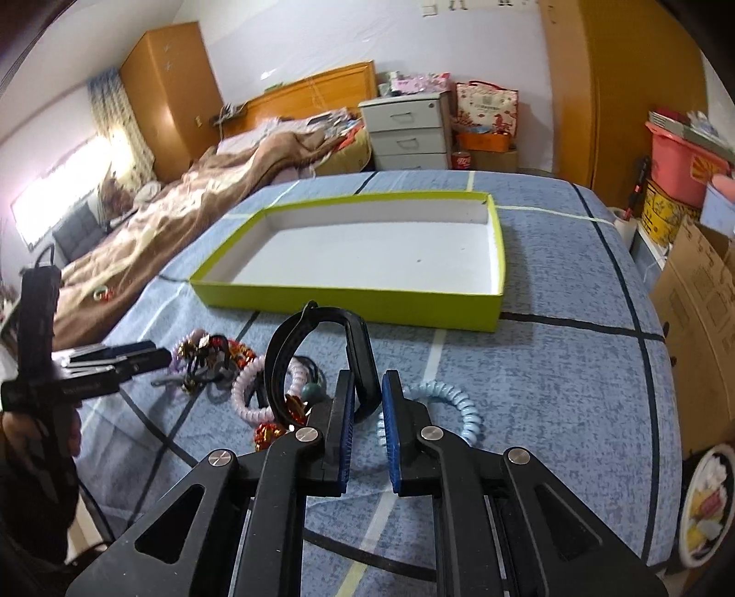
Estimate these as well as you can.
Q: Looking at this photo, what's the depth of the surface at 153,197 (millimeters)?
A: It's about 1810 millimeters away.
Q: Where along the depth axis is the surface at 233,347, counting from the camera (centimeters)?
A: About 19.9 centimeters.
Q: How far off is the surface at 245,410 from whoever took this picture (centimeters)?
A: Depth: 16.1 centimeters.
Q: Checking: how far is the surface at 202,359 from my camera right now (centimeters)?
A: Somewhere near 18.6 centimeters.
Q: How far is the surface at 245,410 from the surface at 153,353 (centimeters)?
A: About 10.8 centimeters, straight-line.
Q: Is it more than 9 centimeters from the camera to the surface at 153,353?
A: Yep
